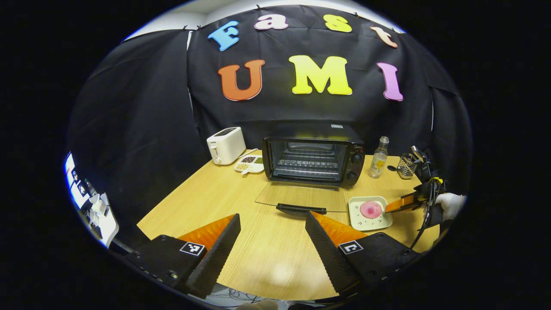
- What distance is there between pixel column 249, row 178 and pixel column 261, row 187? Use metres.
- 0.081 metres
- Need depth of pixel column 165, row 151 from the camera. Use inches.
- Somewhere near 24.9 inches.
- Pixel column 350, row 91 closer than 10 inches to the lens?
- no
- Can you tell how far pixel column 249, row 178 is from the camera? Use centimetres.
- Maybe 54.5 centimetres.
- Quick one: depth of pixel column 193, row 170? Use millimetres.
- Close to 836 millimetres.
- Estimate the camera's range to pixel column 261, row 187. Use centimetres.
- Close to 49.0 centimetres.
